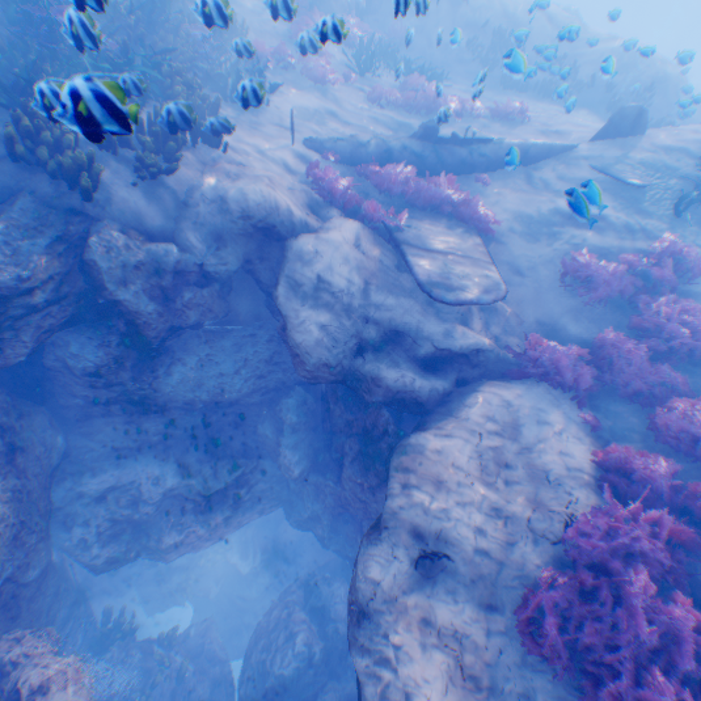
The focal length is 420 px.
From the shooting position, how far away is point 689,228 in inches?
413

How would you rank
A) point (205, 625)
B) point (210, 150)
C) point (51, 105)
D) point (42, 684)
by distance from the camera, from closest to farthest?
1. point (51, 105)
2. point (42, 684)
3. point (210, 150)
4. point (205, 625)

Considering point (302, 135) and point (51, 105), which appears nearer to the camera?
point (51, 105)

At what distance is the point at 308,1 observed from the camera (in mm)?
17027

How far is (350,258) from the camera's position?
878 centimetres

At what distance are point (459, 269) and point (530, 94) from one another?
50.1 feet

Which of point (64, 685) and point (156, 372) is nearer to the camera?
point (64, 685)

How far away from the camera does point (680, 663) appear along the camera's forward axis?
16.6ft

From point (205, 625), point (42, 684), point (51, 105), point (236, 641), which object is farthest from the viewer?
point (236, 641)

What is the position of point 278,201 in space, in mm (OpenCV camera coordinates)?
(-1479, -3086, 8644)

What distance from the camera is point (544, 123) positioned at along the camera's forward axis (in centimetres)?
1426

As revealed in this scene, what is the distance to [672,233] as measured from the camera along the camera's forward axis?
10352mm

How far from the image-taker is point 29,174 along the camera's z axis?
7445mm

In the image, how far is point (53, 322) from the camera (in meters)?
7.34

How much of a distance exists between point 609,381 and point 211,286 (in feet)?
28.1

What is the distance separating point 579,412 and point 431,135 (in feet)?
27.3

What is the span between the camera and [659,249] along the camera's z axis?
9.74 m

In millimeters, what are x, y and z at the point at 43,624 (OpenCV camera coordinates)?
(-5251, 4693, 7444)

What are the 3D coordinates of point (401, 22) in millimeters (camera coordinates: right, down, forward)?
(2387, -15231, 19152)

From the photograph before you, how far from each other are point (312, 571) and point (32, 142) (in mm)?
14832

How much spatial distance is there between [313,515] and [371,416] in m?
4.78

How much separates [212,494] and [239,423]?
1918 mm

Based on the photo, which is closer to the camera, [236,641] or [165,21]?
[165,21]
